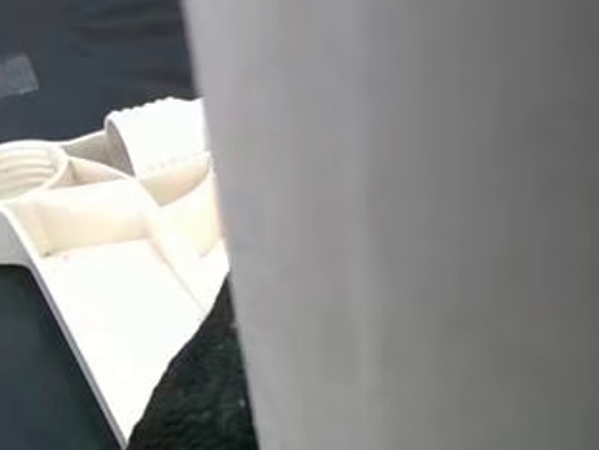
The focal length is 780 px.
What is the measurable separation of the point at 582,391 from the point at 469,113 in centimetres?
2.0

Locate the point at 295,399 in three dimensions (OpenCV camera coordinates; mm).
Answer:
(0, 14, 64)

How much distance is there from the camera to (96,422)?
0.984 ft

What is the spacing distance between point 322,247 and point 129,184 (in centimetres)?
30.8

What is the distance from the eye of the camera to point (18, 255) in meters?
0.360

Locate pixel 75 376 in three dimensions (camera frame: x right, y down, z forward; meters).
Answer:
(-0.085, 0.058, 0.320)

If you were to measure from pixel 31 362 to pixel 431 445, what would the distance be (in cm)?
29.9

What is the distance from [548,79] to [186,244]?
0.310 m

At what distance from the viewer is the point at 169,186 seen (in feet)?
1.169

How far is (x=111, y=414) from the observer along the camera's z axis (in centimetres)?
28.8

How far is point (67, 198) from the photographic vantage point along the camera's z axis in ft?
1.144

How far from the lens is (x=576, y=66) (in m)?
0.041

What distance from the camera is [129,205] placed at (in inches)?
13.87

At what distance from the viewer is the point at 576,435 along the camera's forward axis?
0.051 metres

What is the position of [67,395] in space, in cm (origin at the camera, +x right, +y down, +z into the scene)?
(-8.6, 6.4, 31.3)

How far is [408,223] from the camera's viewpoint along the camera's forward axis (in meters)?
0.048

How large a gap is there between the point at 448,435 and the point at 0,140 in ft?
1.521

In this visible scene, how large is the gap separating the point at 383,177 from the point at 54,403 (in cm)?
28.7
